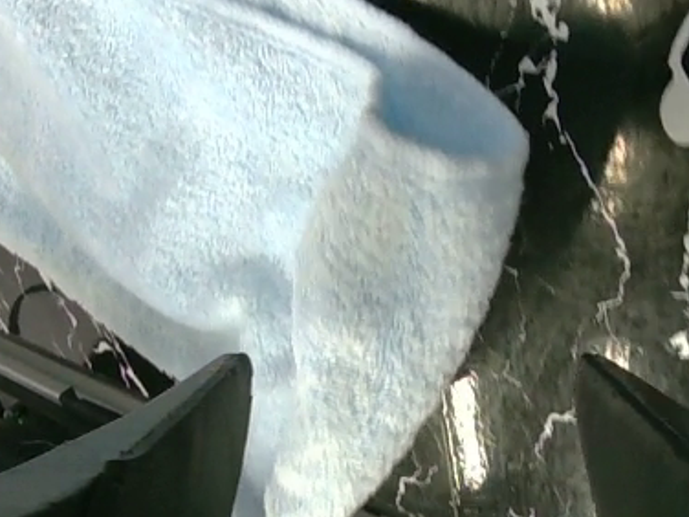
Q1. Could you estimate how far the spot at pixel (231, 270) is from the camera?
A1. 22.3 cm

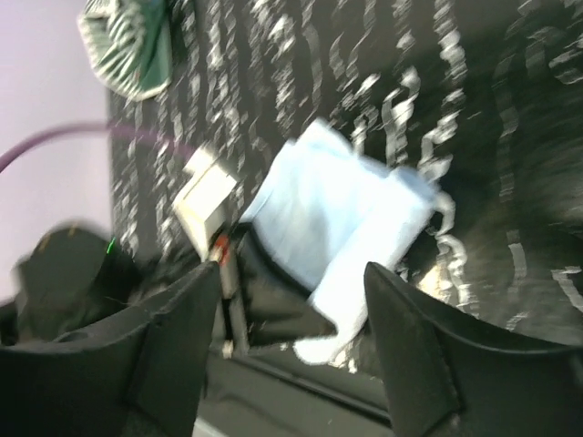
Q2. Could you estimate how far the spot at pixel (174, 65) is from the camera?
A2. 57.8 cm

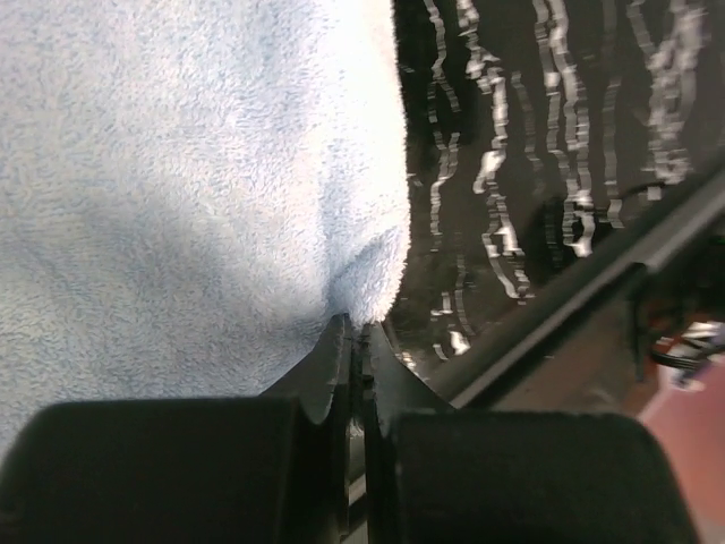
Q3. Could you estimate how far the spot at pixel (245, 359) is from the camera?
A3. 13.8 cm

